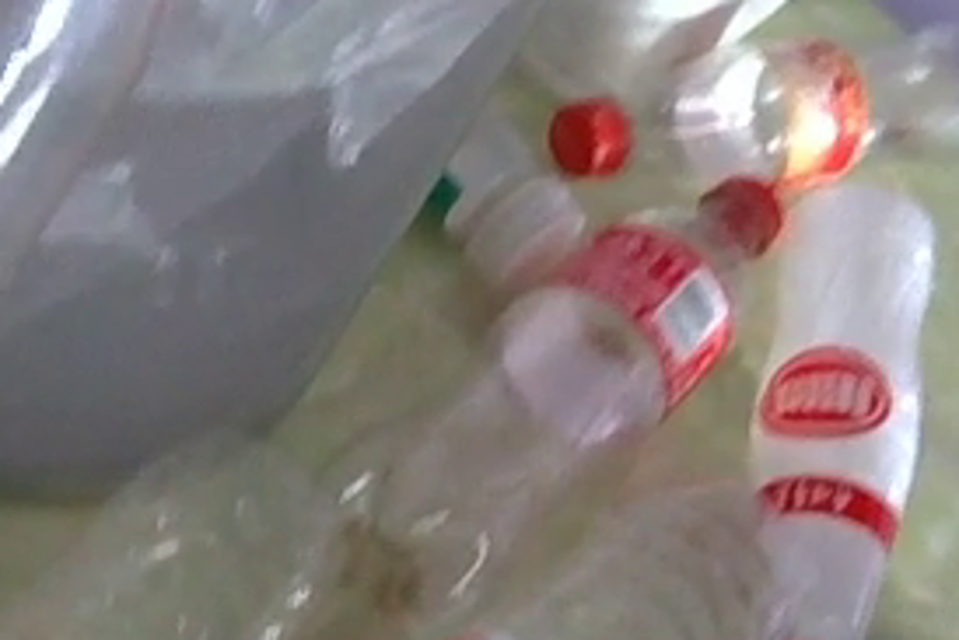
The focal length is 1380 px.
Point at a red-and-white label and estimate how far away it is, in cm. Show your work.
Location: (831, 389)
Endpoints: (764, 393), (890, 393)
Apparent size = 890 - 764 = 126 px
True size ~ 4.0 cm
Depth = focal length * true size / apparent size = 1380 * 4.0 / 126 = 43.8 cm
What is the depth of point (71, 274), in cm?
30.9
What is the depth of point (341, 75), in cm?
25.8
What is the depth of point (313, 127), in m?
0.27
